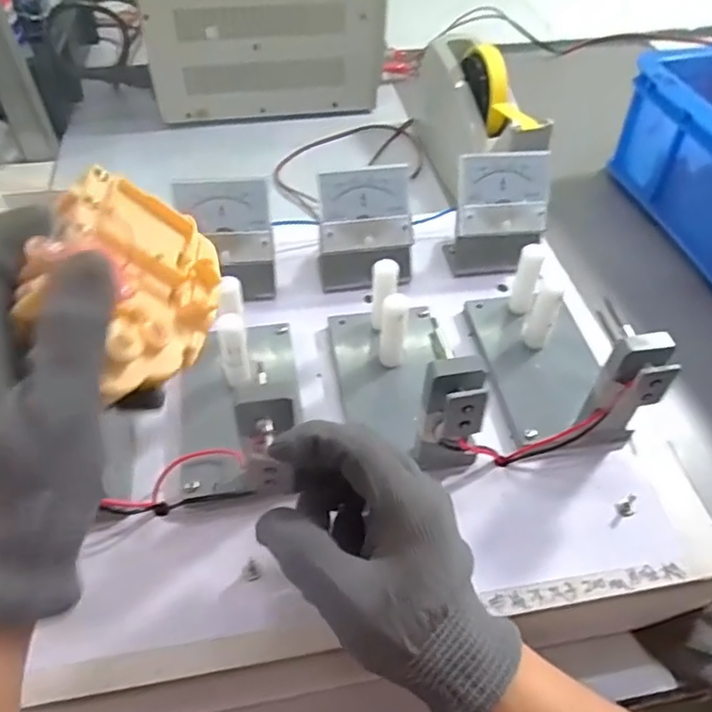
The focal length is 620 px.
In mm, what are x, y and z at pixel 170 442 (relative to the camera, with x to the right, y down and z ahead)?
(-105, 49, 351)

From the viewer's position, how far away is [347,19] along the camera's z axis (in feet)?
2.17

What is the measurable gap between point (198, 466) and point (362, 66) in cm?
53.9

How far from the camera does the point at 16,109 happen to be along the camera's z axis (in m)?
0.63

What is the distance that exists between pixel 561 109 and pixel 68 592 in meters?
1.04

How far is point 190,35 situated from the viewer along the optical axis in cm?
64.9

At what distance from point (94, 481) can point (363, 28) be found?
61.9 centimetres

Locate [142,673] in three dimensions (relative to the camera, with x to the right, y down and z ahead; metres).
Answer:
(-0.094, 0.140, 0.273)

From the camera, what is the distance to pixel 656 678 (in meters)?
0.34

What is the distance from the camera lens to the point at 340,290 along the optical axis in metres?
0.44

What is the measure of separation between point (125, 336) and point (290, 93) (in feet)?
1.90

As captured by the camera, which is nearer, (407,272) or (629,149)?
(407,272)

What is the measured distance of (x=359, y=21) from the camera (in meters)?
0.66

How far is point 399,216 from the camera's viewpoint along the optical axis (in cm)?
42.1

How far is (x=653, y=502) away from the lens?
1.113 ft

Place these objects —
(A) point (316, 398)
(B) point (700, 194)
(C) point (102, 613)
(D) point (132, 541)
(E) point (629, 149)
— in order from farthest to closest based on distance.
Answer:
(E) point (629, 149)
(B) point (700, 194)
(A) point (316, 398)
(D) point (132, 541)
(C) point (102, 613)

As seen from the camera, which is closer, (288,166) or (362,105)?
(288,166)

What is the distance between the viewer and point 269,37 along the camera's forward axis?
672mm

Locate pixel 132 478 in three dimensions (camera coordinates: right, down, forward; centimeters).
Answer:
(-12.1, 6.6, 33.4)

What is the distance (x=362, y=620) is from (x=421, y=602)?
0.02 meters

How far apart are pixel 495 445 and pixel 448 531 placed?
0.396 feet

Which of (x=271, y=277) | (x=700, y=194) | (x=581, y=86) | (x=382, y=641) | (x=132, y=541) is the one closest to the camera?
(x=382, y=641)

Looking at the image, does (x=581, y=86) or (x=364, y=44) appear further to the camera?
(x=581, y=86)
